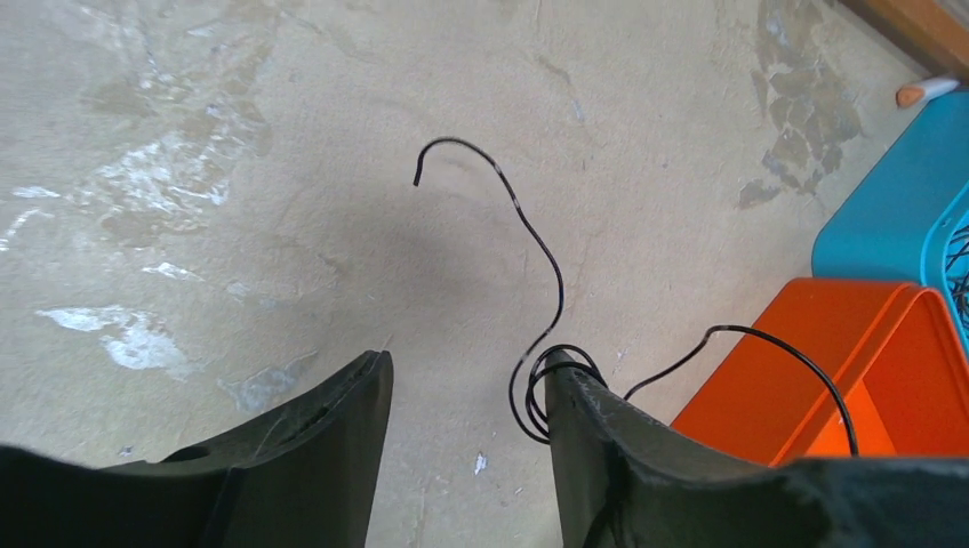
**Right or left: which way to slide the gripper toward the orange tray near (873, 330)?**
Right!

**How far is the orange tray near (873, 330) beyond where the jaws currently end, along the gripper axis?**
Looks like 4.7 cm.

